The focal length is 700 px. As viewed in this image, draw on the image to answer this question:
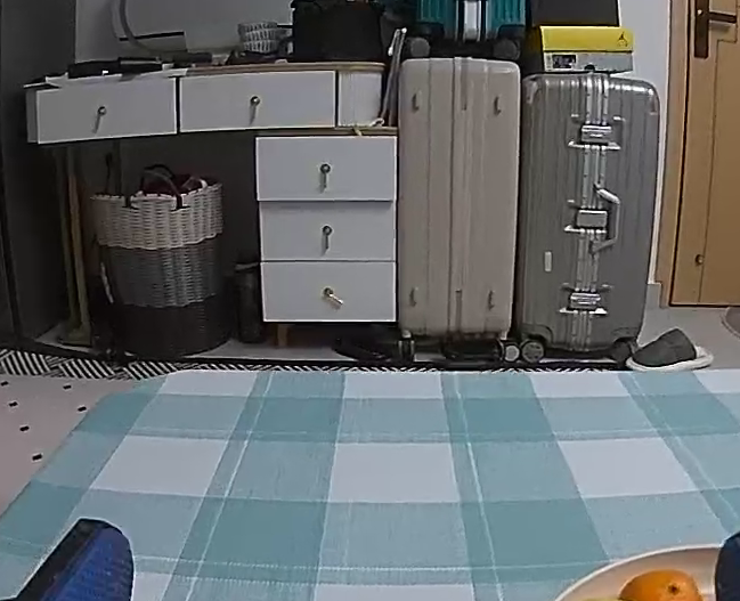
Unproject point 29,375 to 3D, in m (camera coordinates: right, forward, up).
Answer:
(-0.896, 1.679, -0.189)

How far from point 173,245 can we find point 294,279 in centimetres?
32.4

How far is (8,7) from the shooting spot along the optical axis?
5.291ft

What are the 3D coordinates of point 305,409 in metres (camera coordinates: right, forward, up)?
(-0.049, 0.514, -0.080)

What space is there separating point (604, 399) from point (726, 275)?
198.6 centimetres

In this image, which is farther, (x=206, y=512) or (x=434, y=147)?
(x=434, y=147)

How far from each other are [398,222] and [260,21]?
2.674 ft

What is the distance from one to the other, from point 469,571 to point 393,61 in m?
1.510

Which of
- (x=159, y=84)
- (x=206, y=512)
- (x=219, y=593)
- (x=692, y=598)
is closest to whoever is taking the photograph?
(x=692, y=598)

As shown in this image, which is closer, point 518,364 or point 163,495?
point 163,495

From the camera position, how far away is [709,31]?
1.969 metres

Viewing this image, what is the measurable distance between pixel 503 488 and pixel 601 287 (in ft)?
4.572

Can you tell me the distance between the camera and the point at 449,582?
0.324 metres

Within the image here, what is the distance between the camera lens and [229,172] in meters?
1.890

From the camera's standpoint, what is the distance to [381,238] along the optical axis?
173.7 centimetres

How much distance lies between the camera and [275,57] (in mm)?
1763

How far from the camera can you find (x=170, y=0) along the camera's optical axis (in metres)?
1.981

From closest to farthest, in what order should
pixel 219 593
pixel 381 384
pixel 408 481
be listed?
1. pixel 219 593
2. pixel 408 481
3. pixel 381 384

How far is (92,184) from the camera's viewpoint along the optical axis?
80.18 inches

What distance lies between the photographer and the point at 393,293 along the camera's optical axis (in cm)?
177.9

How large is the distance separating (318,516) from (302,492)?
26 mm

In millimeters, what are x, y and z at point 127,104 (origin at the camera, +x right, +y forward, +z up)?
(-609, 1631, 488)

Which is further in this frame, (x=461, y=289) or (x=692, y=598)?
(x=461, y=289)
